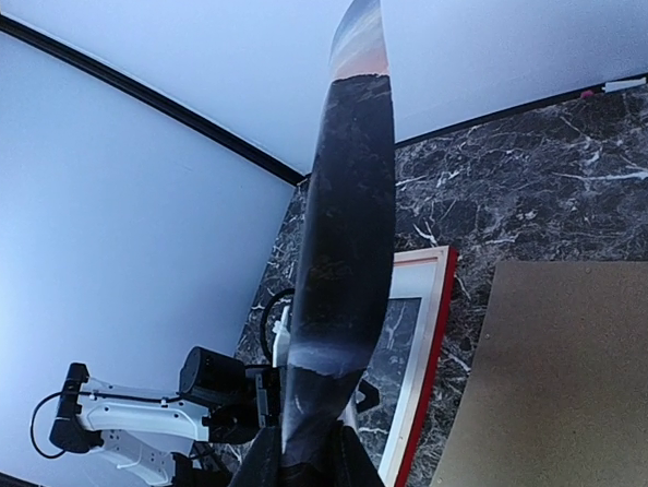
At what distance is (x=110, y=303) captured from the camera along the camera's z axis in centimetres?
74.7

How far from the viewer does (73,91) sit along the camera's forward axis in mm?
704

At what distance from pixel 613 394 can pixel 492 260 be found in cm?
21.7

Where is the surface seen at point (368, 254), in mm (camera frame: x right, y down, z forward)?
(8, 2, 63)

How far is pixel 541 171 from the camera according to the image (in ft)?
1.345

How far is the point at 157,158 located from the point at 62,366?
0.542 m

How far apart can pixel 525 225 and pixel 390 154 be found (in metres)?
0.407

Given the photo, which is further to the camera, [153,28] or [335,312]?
[153,28]

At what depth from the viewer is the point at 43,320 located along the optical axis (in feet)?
2.140

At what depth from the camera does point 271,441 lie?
7.6cm

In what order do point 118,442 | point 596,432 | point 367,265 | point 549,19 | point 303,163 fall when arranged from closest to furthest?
point 367,265 < point 596,432 < point 549,19 < point 118,442 < point 303,163

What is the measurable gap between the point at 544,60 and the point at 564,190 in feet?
0.589

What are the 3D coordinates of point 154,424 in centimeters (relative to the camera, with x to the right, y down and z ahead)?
(-21.4, 23.0, 40.3)

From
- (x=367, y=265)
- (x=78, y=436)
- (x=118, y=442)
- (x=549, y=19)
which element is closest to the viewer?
(x=367, y=265)

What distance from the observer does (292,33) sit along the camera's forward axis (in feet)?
1.713

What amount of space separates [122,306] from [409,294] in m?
0.639

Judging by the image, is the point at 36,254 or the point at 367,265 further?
the point at 36,254

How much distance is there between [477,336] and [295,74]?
51.7 centimetres

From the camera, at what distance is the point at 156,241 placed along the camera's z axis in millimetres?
819

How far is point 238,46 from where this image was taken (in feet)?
1.923

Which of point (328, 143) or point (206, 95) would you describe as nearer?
point (328, 143)

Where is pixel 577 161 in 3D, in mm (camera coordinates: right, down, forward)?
(304, -99, 370)

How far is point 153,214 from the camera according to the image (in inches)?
32.18
